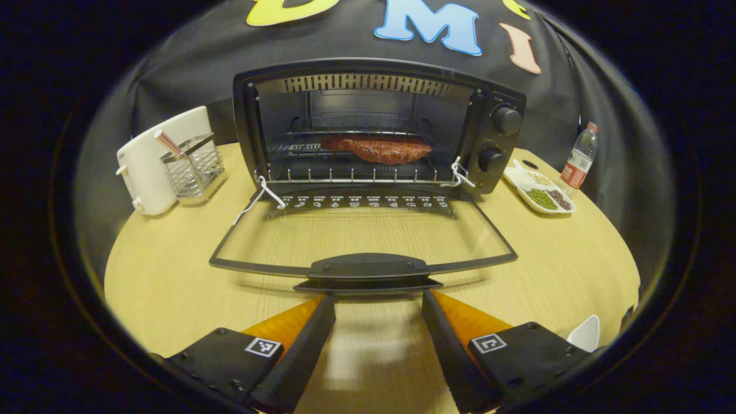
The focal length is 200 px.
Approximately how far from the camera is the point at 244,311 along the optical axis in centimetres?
13.8

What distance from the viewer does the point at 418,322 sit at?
14.3 cm

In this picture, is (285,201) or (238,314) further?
(285,201)

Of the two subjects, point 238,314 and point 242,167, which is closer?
point 238,314

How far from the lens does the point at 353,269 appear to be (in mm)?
148

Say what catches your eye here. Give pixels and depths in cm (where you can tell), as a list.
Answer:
- electric oven (378, 127)
- door handle (367, 272): 14.4 cm

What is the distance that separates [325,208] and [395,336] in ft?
0.637

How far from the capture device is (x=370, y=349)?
122mm

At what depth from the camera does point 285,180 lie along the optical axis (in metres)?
0.260

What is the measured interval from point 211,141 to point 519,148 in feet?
3.045

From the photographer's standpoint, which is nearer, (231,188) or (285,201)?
(285,201)

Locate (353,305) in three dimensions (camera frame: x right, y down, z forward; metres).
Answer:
(-0.013, 0.099, 0.158)

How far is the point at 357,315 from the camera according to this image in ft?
0.493

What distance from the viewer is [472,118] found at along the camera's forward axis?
0.199m

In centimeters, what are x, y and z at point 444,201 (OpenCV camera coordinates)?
(11.3, -0.9, 28.1)

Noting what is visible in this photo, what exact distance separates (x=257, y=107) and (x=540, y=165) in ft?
2.455

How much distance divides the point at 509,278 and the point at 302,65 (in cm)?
34.4

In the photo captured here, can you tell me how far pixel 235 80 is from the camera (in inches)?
5.52
